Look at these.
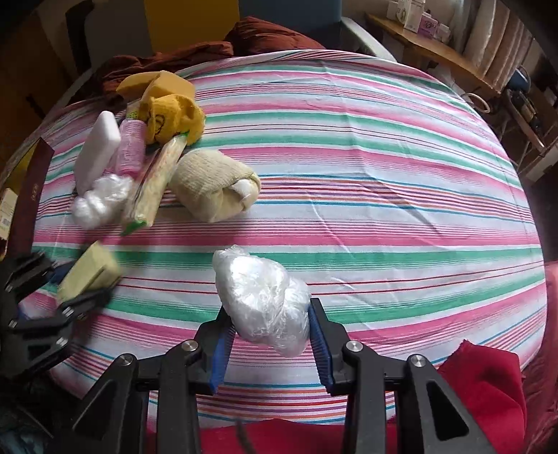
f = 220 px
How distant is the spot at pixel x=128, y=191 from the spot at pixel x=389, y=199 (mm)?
286mm.
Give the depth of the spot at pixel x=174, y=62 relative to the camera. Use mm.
296mm.
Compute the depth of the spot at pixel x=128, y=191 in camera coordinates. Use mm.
191mm.
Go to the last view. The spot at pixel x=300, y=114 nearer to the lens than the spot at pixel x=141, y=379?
No.
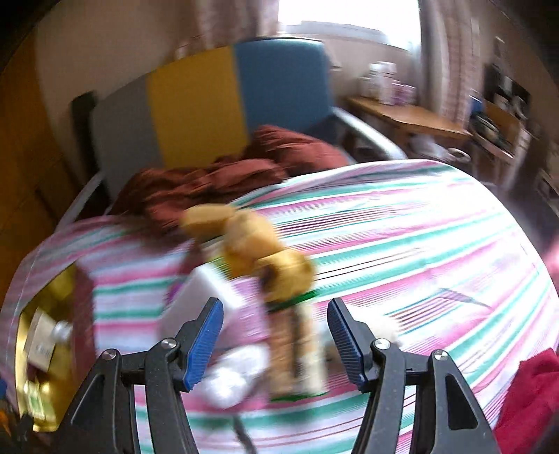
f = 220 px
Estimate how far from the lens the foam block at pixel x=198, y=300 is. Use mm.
184mm.
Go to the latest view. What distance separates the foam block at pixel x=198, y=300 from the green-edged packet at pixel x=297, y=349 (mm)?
98mm.
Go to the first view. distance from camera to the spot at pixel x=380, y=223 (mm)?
220mm.
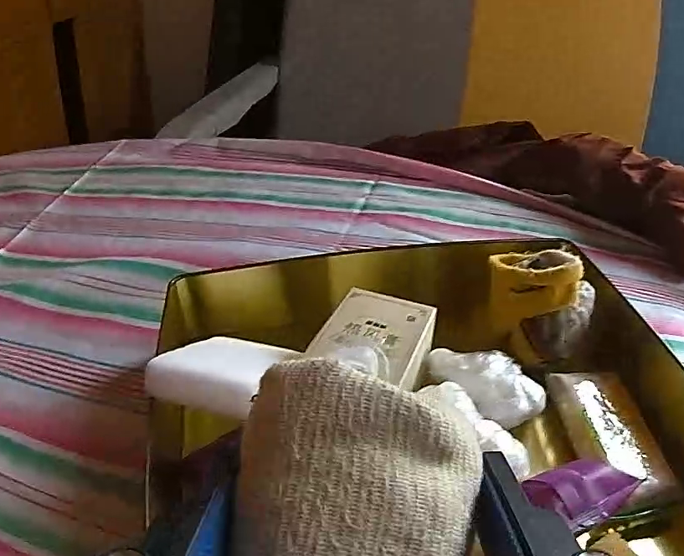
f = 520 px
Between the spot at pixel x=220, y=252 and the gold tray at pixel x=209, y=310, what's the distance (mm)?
103mm.
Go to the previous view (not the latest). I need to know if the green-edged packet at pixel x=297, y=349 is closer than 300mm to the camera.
Yes.
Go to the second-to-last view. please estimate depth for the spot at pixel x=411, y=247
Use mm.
266mm.
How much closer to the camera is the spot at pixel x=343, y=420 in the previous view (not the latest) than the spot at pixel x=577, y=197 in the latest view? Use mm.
332mm.
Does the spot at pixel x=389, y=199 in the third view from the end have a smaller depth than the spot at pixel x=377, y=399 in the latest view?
No.
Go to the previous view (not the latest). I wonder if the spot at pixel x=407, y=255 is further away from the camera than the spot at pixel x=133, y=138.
No.
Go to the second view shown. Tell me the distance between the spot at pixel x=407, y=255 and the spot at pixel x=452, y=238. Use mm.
107mm.
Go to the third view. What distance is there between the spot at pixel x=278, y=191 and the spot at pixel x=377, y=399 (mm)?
418mm.
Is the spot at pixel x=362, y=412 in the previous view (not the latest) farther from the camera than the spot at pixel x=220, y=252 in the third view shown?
No.
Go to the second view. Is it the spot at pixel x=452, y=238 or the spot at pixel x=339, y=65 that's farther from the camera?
The spot at pixel x=339, y=65.
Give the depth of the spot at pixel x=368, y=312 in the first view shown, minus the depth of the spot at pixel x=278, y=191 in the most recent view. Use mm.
-317mm.
